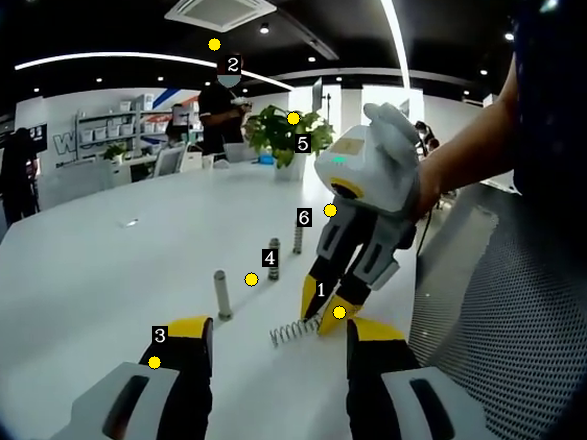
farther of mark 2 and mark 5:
mark 2
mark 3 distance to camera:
5.9 cm
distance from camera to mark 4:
28.8 cm
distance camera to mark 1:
18.0 cm
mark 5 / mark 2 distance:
415.4 cm
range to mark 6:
58.0 cm
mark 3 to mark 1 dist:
15.5 cm
